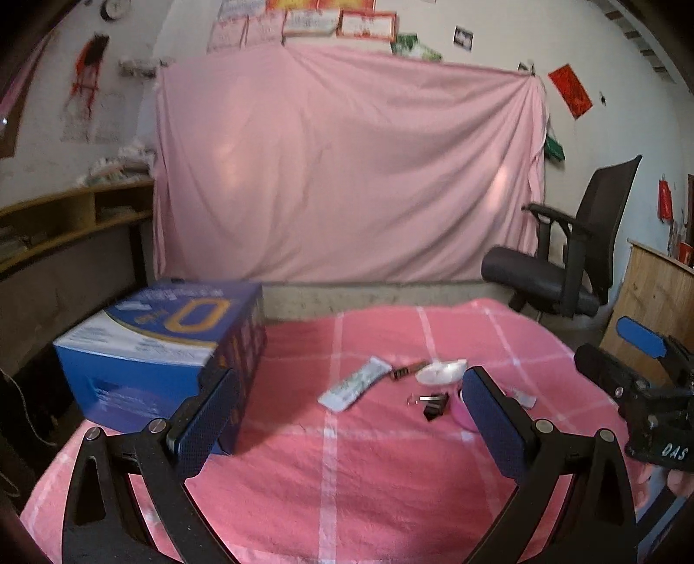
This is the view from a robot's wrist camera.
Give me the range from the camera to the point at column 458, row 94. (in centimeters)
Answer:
86.3 cm.
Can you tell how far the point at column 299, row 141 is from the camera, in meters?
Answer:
0.950 m.
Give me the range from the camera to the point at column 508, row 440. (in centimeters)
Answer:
6.0 cm.
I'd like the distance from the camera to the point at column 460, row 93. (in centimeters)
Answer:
85.7 cm.
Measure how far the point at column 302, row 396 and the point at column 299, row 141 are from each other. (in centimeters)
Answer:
104.1 cm.
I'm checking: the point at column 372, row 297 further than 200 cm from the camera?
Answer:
No.
